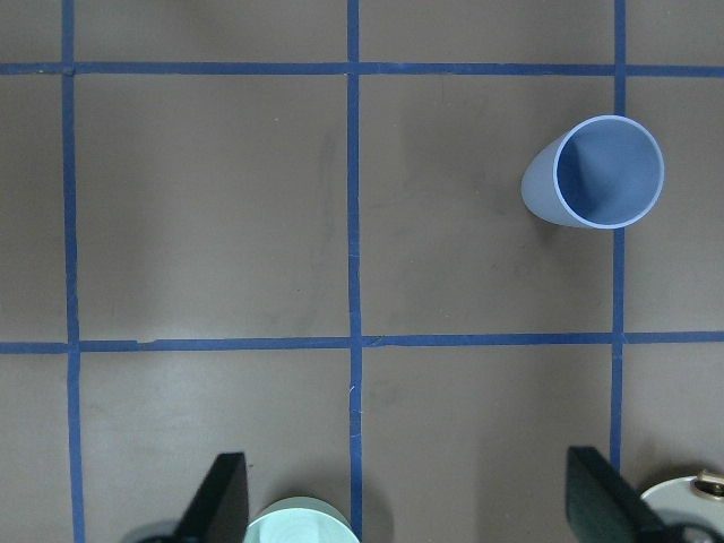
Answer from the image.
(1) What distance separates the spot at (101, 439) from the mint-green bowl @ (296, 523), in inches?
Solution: 7.3
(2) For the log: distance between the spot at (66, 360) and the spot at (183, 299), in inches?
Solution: 4.5
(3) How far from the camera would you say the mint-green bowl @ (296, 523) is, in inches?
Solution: 18.2
